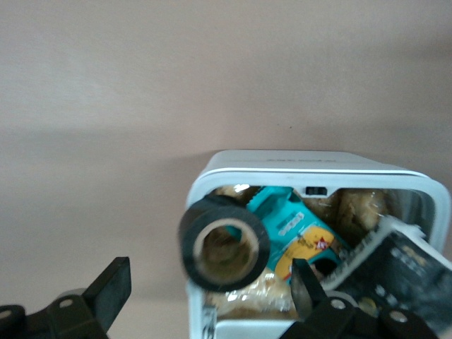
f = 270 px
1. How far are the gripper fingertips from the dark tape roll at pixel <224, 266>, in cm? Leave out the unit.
1.6
